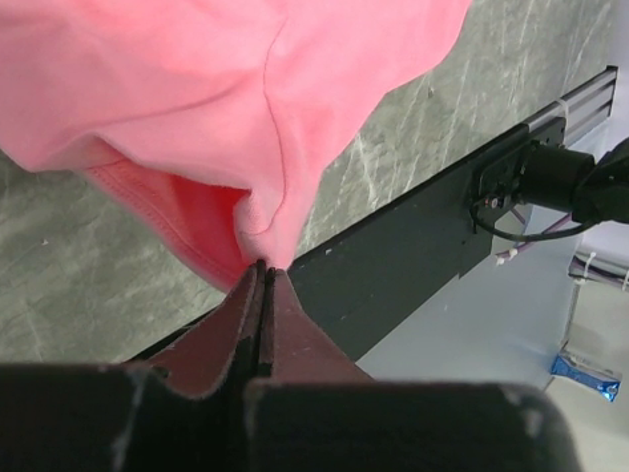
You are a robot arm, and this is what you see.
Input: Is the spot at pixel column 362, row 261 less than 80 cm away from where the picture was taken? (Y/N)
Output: Y
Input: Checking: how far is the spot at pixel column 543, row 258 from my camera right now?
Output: 72.7 cm
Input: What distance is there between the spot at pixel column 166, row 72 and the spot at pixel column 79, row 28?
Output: 4.1 cm
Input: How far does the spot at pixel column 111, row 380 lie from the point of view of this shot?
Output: 3.3 cm
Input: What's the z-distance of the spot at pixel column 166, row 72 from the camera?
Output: 22.1 cm
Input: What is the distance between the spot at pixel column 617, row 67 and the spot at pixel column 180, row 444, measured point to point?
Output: 83.7 cm
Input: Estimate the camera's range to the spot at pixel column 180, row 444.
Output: 4.9 cm
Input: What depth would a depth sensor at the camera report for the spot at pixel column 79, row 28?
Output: 18.9 cm
